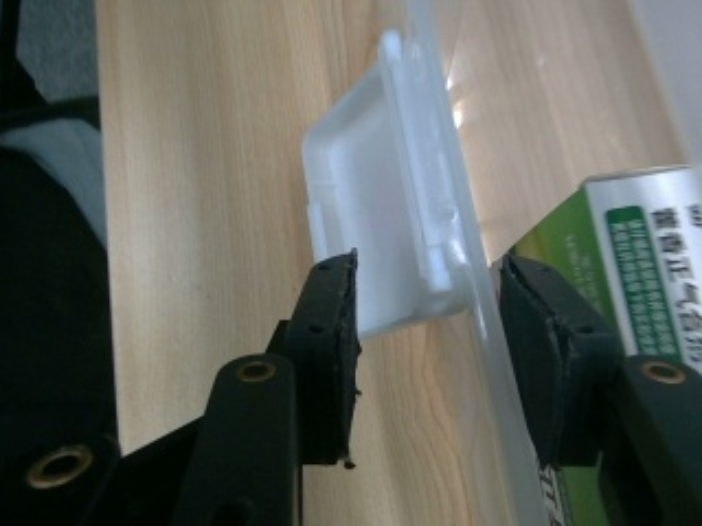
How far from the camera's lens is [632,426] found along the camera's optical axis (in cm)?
5.9

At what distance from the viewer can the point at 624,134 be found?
0.205 meters

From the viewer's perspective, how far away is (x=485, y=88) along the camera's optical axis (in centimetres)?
21.4

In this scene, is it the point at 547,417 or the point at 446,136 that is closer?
the point at 547,417

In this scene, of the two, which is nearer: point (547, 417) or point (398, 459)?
point (547, 417)

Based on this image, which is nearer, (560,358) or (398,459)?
(560,358)

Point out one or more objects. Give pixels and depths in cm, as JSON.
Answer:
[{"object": "green-and-white carton", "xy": [672, 296], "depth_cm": 9.4}]

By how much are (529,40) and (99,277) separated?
25.7 cm

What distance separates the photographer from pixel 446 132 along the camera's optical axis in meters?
0.106

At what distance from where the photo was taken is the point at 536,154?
0.205 metres

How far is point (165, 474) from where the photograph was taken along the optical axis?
2.55 inches

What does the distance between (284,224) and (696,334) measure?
154 millimetres

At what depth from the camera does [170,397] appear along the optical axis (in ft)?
0.630

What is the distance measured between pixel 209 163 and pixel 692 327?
188mm

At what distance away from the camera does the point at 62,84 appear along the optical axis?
921 millimetres

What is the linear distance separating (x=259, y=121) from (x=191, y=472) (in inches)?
7.37

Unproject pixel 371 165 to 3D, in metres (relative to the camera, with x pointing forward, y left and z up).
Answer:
(0.134, -0.006, 0.027)

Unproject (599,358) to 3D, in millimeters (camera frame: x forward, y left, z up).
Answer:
(67, -36, -14)
